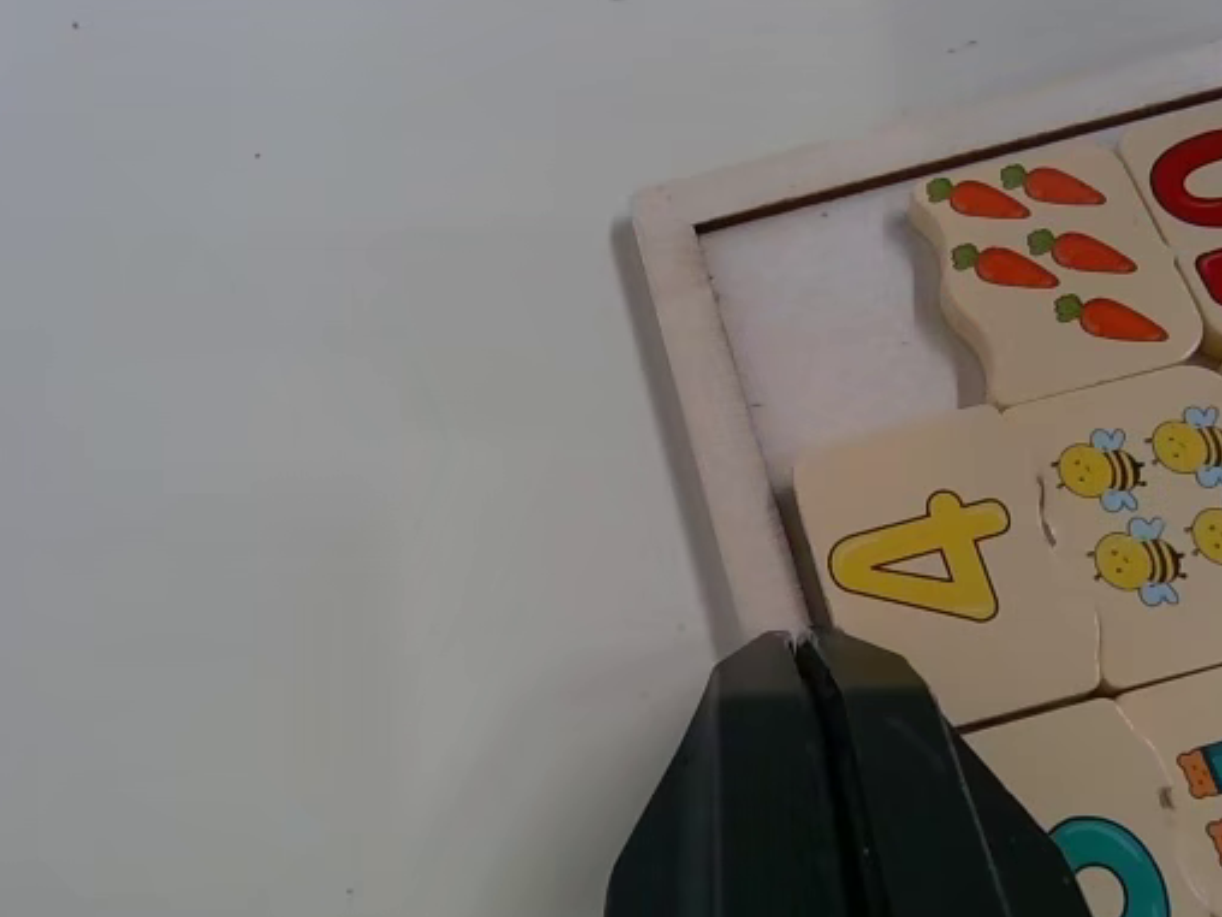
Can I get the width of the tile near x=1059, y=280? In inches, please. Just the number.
1.2
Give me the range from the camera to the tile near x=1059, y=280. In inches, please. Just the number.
4.7
